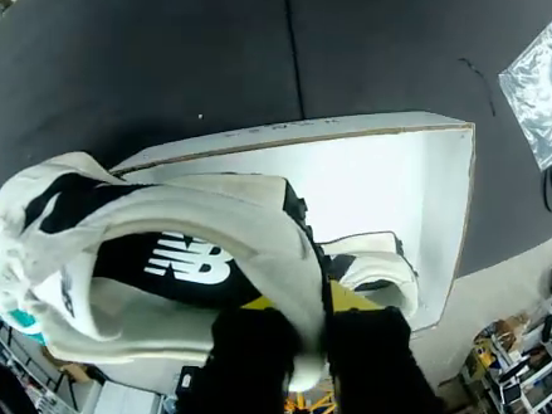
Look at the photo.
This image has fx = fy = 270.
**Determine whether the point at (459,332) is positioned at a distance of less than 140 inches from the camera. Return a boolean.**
True

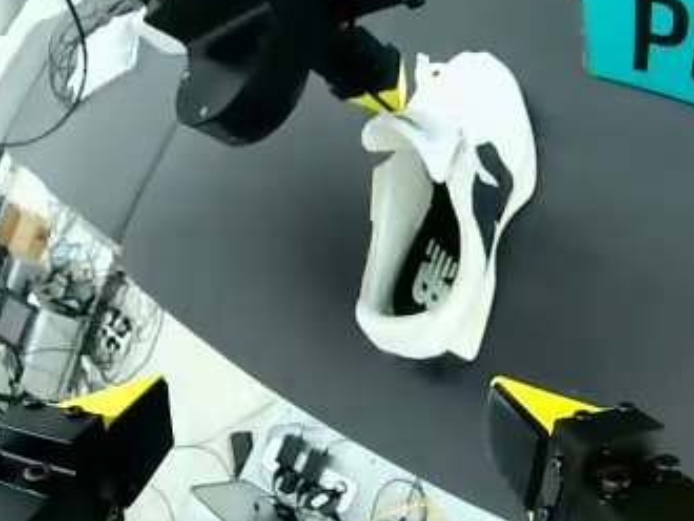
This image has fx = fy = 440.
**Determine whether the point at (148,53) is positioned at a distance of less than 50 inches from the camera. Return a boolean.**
True

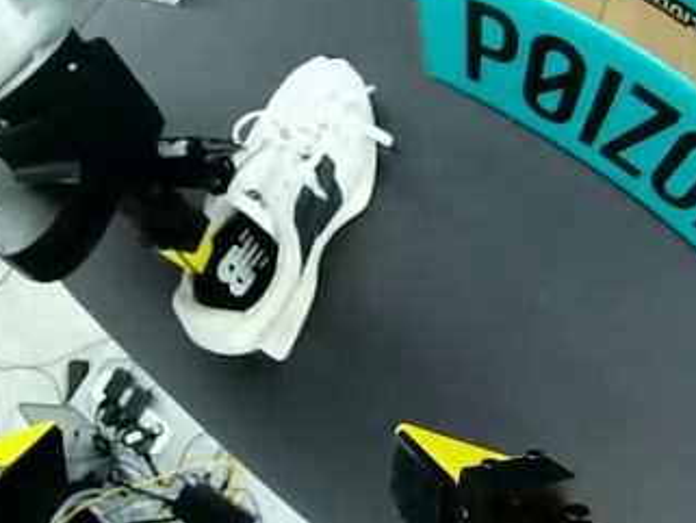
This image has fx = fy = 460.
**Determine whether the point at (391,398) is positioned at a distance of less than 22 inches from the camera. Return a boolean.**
True

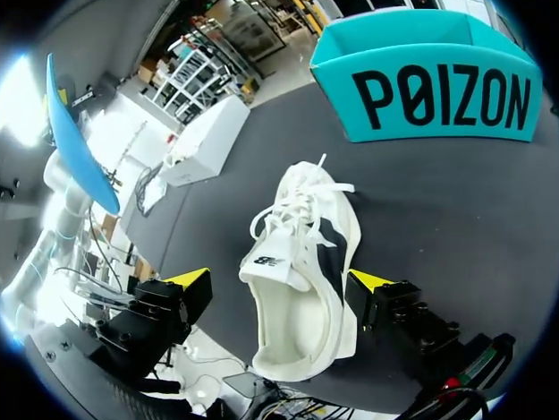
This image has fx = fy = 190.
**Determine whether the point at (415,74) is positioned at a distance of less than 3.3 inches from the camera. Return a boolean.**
False

